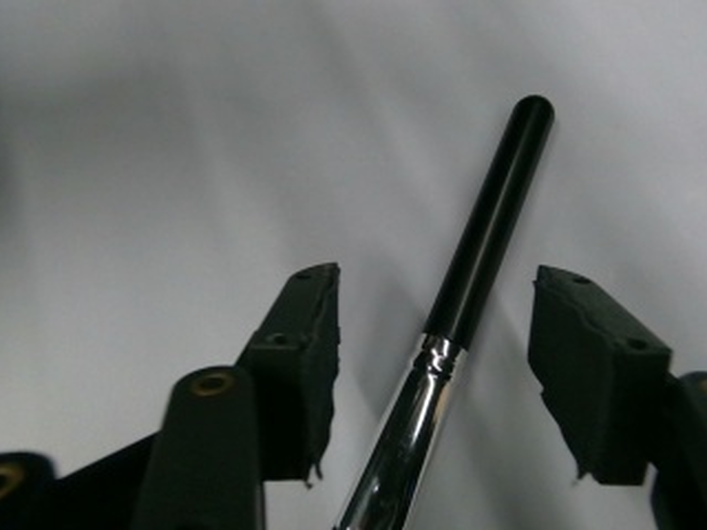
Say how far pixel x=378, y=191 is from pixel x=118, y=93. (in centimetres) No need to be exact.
10
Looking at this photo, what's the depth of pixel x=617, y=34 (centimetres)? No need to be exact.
14
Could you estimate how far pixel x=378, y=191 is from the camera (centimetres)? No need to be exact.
14
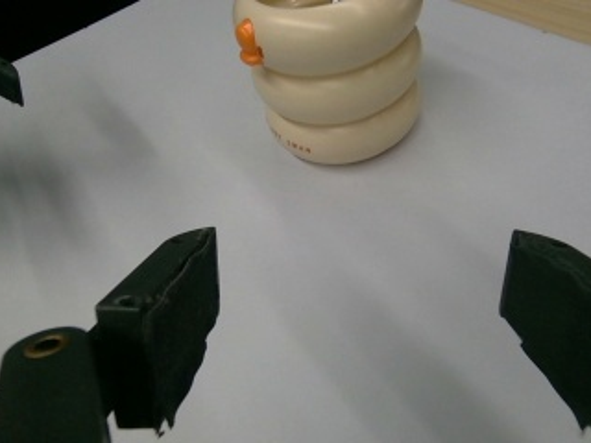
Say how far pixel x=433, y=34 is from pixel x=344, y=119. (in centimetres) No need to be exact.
16
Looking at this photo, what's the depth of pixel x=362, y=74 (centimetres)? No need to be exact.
20
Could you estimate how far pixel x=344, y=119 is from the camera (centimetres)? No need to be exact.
22
